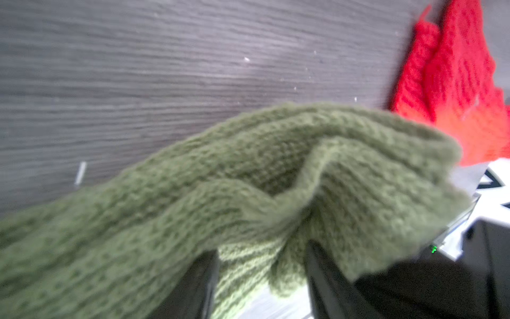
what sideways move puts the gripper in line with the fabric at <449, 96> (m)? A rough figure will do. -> 0.17 m right
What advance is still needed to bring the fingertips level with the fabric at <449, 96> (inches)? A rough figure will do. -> Around 4 in
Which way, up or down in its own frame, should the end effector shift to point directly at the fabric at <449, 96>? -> Up
